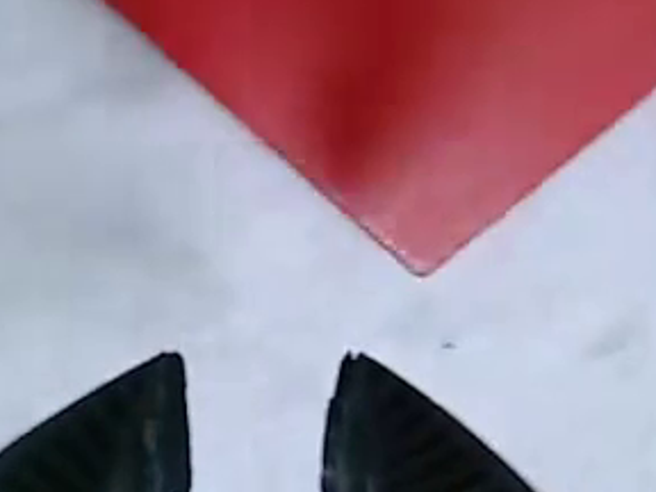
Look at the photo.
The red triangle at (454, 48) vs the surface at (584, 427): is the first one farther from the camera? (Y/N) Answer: N
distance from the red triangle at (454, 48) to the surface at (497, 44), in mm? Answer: 5 millimeters
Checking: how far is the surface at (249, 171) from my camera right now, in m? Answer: 0.147 meters
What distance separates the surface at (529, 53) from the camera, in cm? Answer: 13.3 centimeters
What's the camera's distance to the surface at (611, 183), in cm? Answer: 14.7 centimeters
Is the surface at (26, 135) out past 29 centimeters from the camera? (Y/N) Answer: N
